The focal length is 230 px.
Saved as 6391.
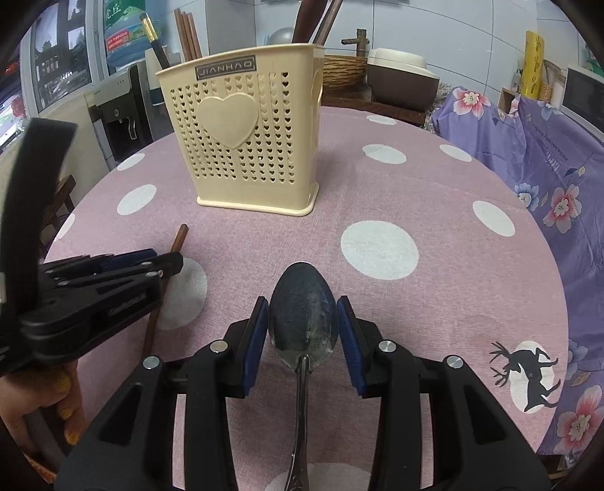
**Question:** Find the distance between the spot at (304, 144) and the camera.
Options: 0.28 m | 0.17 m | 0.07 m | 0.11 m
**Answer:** 0.17 m

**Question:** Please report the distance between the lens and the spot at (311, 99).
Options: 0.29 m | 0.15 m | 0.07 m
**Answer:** 0.15 m

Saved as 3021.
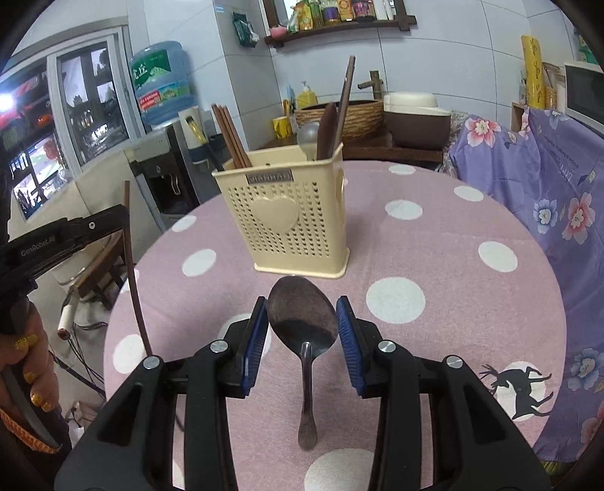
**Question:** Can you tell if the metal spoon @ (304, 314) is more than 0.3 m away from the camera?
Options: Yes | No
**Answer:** No

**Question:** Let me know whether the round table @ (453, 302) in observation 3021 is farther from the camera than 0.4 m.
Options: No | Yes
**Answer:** No

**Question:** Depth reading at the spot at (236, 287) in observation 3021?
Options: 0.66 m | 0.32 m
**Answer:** 0.32 m

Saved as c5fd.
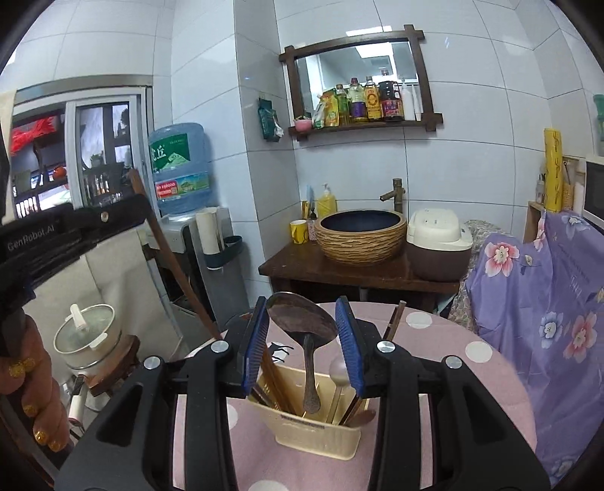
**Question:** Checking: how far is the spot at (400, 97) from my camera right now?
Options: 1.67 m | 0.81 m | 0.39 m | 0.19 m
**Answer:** 0.81 m

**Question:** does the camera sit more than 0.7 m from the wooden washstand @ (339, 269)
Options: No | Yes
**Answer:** Yes

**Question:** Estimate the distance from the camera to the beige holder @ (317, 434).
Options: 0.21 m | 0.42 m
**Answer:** 0.21 m

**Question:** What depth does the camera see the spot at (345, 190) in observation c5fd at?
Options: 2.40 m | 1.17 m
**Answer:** 1.17 m

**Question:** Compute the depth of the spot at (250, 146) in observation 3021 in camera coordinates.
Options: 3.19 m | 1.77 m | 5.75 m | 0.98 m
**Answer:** 0.98 m

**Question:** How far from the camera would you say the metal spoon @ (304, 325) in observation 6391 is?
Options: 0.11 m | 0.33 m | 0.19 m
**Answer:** 0.11 m

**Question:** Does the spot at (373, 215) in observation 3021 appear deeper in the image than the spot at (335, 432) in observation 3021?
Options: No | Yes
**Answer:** Yes

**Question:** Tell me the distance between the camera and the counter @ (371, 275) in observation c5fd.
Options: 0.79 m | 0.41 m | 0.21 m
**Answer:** 0.79 m

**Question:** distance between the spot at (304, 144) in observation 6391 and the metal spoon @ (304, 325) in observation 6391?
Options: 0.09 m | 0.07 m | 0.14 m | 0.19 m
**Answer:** 0.14 m

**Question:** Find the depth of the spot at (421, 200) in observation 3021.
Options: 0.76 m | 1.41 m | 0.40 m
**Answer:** 0.40 m

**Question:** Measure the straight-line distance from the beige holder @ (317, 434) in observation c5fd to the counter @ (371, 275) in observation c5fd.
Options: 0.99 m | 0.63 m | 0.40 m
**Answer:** 0.63 m

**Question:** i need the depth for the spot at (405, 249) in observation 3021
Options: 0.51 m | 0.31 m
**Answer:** 0.31 m

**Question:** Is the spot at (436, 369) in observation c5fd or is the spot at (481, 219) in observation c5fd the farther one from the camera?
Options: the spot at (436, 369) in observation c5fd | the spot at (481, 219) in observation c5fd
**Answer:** the spot at (481, 219) in observation c5fd

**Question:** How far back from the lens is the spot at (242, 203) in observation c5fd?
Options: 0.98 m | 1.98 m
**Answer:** 0.98 m

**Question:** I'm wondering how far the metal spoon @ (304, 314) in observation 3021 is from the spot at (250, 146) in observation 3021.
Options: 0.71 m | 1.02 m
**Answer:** 1.02 m

